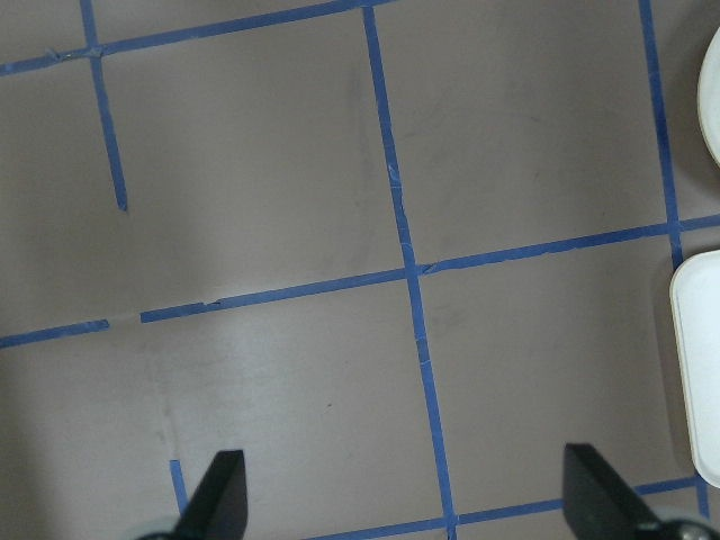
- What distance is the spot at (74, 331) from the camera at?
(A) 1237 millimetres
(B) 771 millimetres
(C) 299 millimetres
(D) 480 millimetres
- (D) 480 millimetres
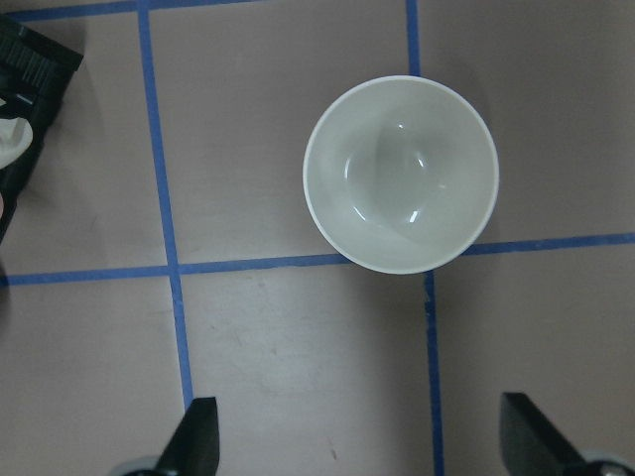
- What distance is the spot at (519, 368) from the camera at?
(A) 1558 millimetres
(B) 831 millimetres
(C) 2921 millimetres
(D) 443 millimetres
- (D) 443 millimetres
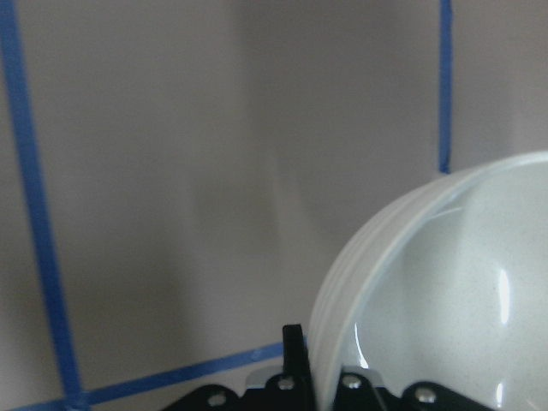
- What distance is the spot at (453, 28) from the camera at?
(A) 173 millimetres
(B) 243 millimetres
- (B) 243 millimetres
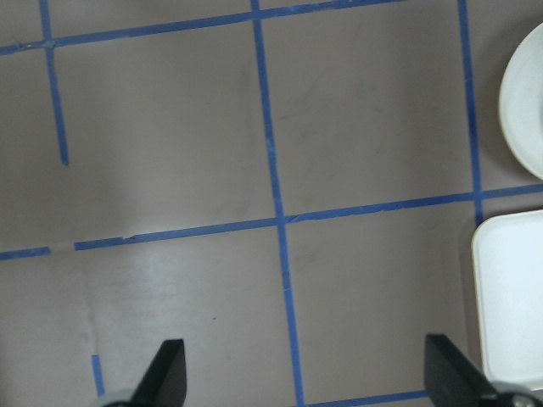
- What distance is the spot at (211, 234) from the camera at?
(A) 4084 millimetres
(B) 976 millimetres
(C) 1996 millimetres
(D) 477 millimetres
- (D) 477 millimetres
